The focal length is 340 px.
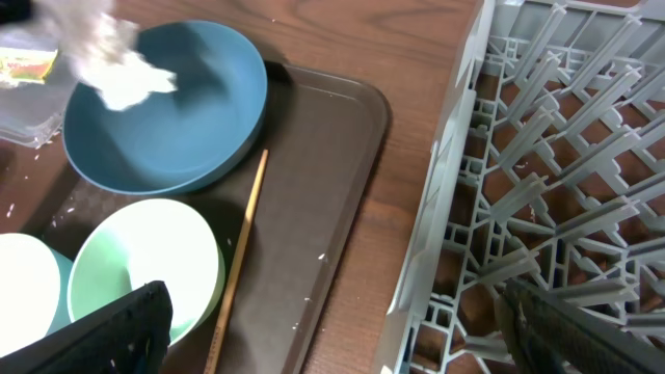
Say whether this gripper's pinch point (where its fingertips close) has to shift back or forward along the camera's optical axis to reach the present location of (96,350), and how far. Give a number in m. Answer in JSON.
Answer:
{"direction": "back", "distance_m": 0.028}

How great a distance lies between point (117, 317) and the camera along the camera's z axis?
73mm

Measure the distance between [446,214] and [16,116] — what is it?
0.487 m

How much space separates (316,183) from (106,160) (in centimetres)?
21.0

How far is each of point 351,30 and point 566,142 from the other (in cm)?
26.1

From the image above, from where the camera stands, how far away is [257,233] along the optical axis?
31.2 cm

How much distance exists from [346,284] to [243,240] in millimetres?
100

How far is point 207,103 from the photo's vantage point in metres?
0.375

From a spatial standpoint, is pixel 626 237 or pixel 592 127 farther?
pixel 592 127

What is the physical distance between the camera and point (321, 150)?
0.341m

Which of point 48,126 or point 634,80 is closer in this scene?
point 634,80

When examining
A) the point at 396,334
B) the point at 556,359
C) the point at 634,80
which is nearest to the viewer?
the point at 556,359

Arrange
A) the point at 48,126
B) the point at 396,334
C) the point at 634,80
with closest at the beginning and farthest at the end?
the point at 396,334 → the point at 634,80 → the point at 48,126

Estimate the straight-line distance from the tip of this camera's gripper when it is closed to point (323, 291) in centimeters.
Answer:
19.1

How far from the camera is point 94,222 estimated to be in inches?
13.00

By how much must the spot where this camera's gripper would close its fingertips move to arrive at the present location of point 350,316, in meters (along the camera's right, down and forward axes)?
(0.018, 0.074, 0.185)

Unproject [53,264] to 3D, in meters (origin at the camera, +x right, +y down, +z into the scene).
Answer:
(-0.222, 0.064, 0.268)

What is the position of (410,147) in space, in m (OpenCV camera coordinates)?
(0.081, -0.038, 0.336)

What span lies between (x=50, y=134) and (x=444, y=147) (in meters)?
0.419

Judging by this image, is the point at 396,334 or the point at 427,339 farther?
the point at 427,339

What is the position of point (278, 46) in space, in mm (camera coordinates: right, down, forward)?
(-60, -167, 404)

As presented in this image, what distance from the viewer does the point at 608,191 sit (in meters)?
0.292

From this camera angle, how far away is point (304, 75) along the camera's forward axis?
0.367 metres

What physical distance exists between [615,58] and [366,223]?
0.295 metres

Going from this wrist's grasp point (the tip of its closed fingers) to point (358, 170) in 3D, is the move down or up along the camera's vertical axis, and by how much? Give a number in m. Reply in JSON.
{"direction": "up", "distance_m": 0.049}

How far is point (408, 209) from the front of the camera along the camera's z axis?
312 millimetres

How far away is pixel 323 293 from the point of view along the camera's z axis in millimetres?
278
